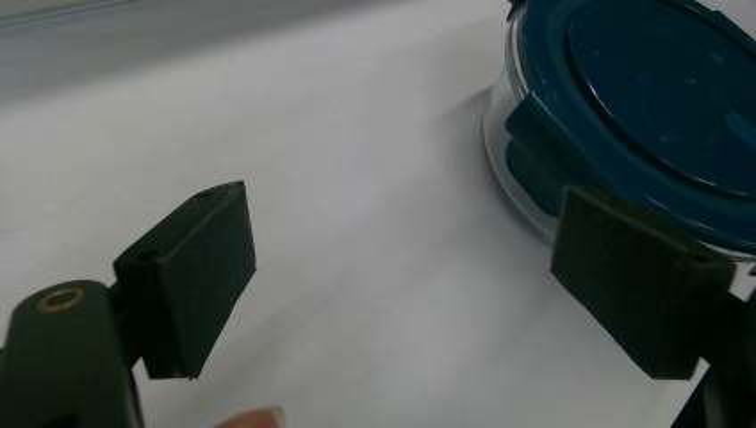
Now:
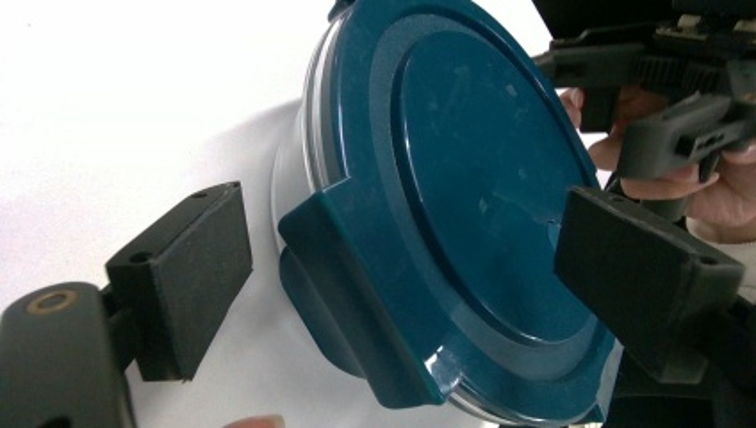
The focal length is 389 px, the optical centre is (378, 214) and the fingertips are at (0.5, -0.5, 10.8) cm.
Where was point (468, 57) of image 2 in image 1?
[621, 10]
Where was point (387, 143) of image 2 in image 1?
[564, 66]
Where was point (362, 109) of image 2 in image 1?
[545, 51]
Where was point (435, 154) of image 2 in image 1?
[599, 64]
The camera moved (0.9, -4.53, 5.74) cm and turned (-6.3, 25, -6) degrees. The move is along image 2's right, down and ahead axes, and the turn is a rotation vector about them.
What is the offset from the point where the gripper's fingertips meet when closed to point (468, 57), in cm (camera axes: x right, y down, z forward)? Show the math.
Same point in image 1: (621, 10)
Lens distortion: small
Corrected for the turn = (621, 10) rotated by (6.3, -25, 6) degrees = (452, 7)
Disparity in y = 7 - 57 = -50 px
Pixels from centre = 7 - 214 = -207 px
Depth = (focal length · move down - pixels from centre · move ahead) / disparity = (389 · (-4.53) - (-207) · 5.74) / (-50) = (-1762.17 - (-1188.18)) / (-50) = -573.99 / (-50) = 11.5 cm
Right of the camera = (x - centre x) · depth / focal length = (468 - 378) · 11.5 / 389 = 2.7 cm
Down from the camera = (y - centre y) · depth / focal length = (57 - 214) · 11.5 / 389 = -4.6 cm
From the fingertips = (right, down, depth) - fingertips = (2.7, -4.6, 11.5) - (0.5, -0.5, 10.8) = (2.2, -4.1, 0.7) cm
Would closing now pinch that exact spot? no
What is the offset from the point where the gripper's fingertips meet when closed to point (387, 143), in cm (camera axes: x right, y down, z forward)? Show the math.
Same point in image 1: (564, 66)
Lens distortion: small
Corrected for the turn = (564, 66) rotated by (6.3, -25, 6) degrees = (401, 44)
Disparity in y = 44 - 143 = -99 px
Pixels from centre = 44 - 214 = -170 px
Depth = (focal length · move down - pixels from centre · move ahead) / disparity = (389 · (-4.53) - (-170) · 5.74) / (-99) = (-1762.17 - (-975.8)) / (-99) = -786.37 / (-99) = 7.9 cm
Right of the camera = (x - centre x) · depth / focal length = (387 - 378) · 7.9 / 389 = 0.2 cm
Down from the camera = (y - centre y) · depth / focal length = (143 - 214) · 7.9 / 389 = -1.4 cm
From the fingertips = (right, down, depth) - fingertips = (0.2, -1.4, 7.9) - (0.5, -0.5, 10.8) = (-0.3, -0.9, -2.9) cm
Would closing now pinch that exact spot? maybe
